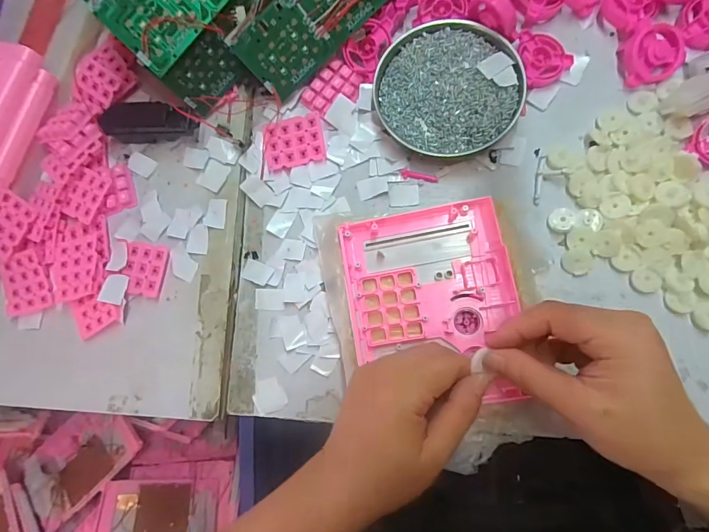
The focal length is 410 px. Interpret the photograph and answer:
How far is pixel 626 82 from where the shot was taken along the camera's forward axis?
374 mm

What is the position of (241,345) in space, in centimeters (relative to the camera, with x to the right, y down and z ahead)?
(-10.8, 7.6, 38.8)

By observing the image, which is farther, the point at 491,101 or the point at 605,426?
the point at 491,101

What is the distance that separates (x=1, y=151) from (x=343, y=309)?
0.374 meters

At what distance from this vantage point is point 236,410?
1.239 feet

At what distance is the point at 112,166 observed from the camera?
421mm

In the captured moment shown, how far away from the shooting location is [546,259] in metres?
0.359

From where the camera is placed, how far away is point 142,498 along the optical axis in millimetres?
605

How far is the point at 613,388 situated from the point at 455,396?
0.274ft

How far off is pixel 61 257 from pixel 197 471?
16.82 inches

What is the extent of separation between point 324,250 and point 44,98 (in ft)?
1.100

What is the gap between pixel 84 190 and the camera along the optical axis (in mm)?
409

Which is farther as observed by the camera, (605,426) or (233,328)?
(233,328)

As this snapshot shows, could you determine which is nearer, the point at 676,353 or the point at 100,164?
the point at 676,353

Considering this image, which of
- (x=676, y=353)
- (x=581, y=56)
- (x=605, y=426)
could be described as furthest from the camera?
(x=581, y=56)

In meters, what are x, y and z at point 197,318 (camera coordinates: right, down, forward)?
(-0.148, 0.050, 0.383)

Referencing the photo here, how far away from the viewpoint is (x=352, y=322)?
0.338m

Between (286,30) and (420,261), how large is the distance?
0.248 meters

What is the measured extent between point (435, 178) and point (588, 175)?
0.134m

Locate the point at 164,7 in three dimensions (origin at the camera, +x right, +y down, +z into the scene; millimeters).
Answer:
(-162, -219, 344)

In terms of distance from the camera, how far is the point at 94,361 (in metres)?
0.397

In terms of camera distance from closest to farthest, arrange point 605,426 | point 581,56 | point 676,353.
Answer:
point 605,426 → point 676,353 → point 581,56

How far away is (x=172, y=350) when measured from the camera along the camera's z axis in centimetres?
38.0
